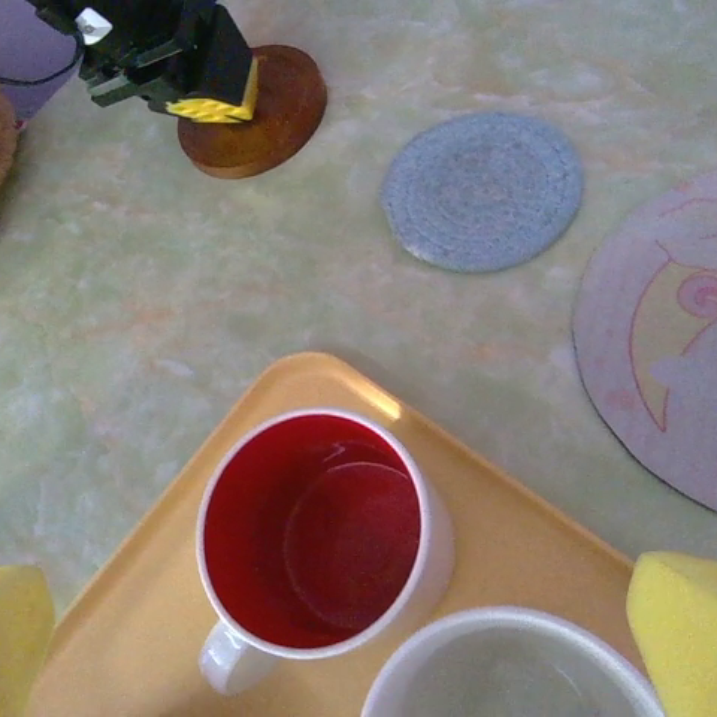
Input: How far does the hand have to reach forward to get level with the white cup?
A. 7.8 cm B. 25.2 cm C. 14.1 cm D. 45.3 cm
Output: C
Input: Estimate the straight-line distance from the gripper tips to the brown coaster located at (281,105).
A. 16.7 cm B. 24.6 cm C. 36.0 cm
Output: C
Input: how much distance between gripper fingers and the yellow tray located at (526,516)
A. 28.7 cm B. 18.2 cm
Output: B
